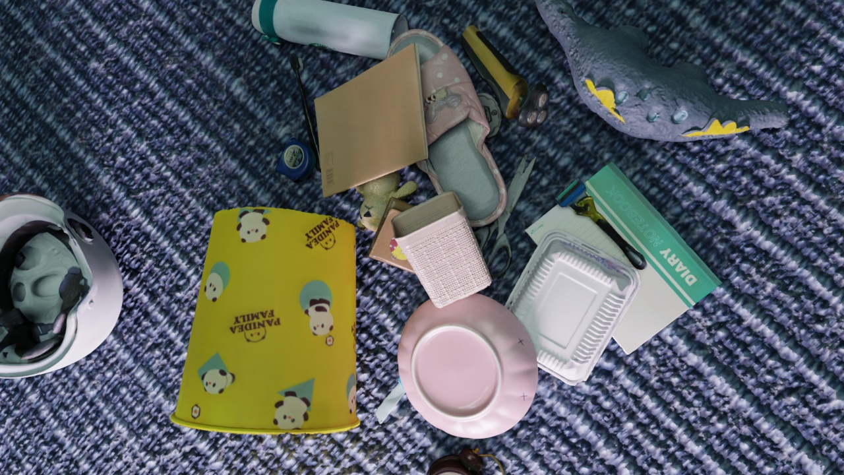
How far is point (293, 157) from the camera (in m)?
0.869
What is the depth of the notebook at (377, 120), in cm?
80.7
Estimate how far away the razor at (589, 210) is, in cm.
78.0
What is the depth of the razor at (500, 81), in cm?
81.8
